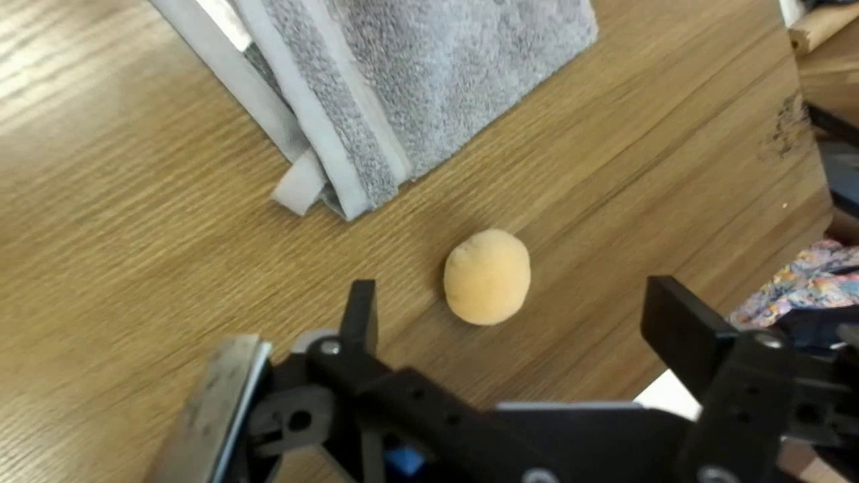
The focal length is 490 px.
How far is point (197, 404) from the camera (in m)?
0.093
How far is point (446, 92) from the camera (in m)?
0.235
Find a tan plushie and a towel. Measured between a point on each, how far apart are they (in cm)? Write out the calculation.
Tan plushie: pixel (487, 267), depth ≈ 25.9 cm
Towel: pixel (400, 72), depth ≈ 22.0 cm
Offset across the image ≈ 9.9 cm
Depth offset = 25.9 - 22.0 = 3.9 cm
Distance = sqrt(offset across the image^2 + depth offset^2) = sqrt(9.9^2 + 3.9^2) = 10.6 cm
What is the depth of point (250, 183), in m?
0.232
